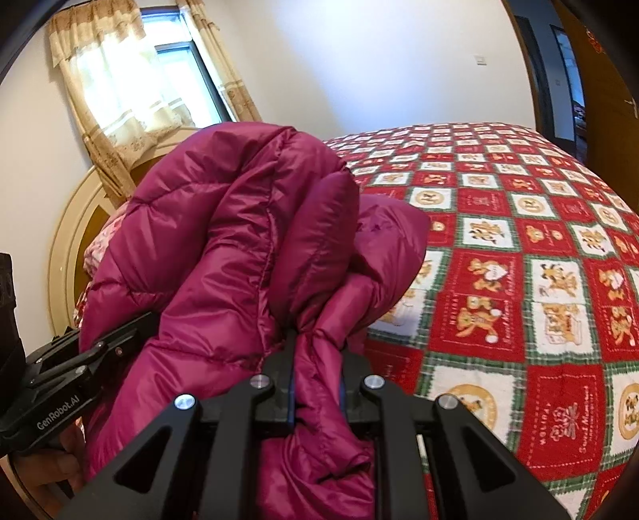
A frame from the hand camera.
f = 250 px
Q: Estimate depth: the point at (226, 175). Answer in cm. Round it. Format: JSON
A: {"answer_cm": 14}
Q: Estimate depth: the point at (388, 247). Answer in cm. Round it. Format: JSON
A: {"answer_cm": 13}
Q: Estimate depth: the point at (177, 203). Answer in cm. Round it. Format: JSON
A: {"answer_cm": 13}
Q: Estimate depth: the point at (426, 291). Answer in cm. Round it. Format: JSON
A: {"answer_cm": 24}
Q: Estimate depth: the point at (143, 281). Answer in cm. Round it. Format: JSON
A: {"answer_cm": 13}
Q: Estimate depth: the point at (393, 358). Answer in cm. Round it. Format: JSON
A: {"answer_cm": 19}
